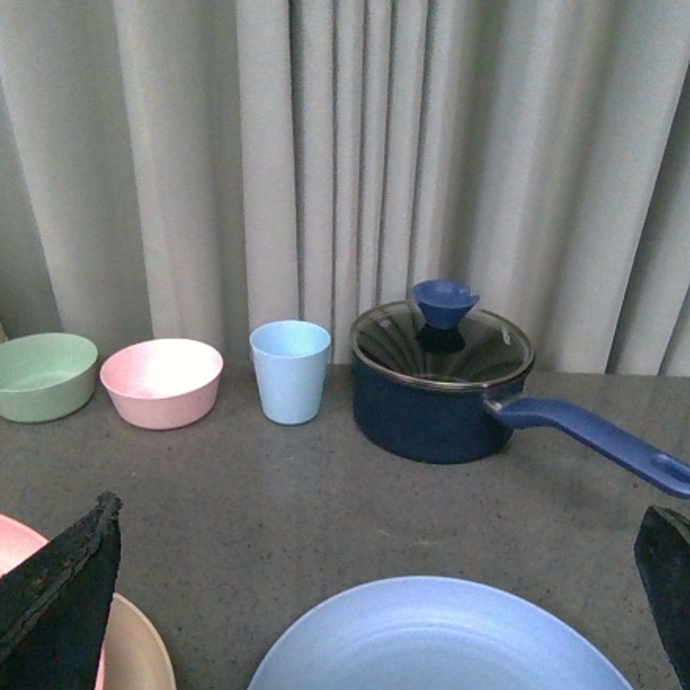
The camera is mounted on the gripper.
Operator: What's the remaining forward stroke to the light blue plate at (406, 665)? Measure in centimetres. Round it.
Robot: About 16 cm.
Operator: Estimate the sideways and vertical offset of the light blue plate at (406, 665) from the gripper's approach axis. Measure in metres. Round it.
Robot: 0.04 m to the right; 0.26 m down.
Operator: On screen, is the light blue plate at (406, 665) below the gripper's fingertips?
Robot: Yes.
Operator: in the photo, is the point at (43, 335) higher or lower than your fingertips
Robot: Higher.
